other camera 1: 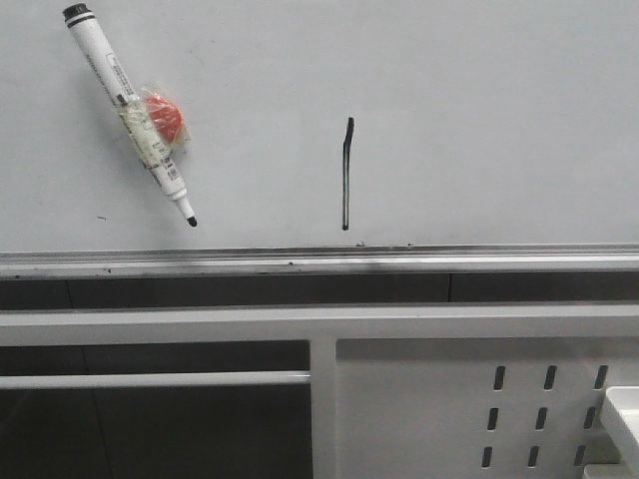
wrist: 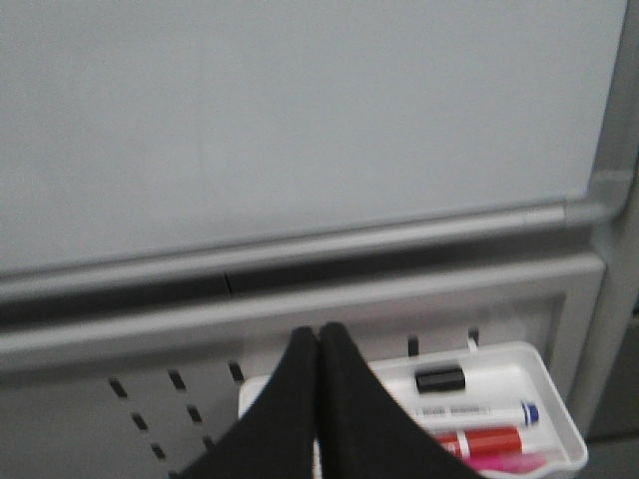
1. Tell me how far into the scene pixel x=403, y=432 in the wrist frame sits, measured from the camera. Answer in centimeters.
Around 7.2 centimeters.
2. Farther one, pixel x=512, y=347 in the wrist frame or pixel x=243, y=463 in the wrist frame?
Pixel x=512, y=347 in the wrist frame.
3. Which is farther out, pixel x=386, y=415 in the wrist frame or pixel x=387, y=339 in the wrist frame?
Pixel x=387, y=339 in the wrist frame.
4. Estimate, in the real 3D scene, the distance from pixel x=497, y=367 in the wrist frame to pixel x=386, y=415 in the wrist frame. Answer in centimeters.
Around 32.4 centimeters.
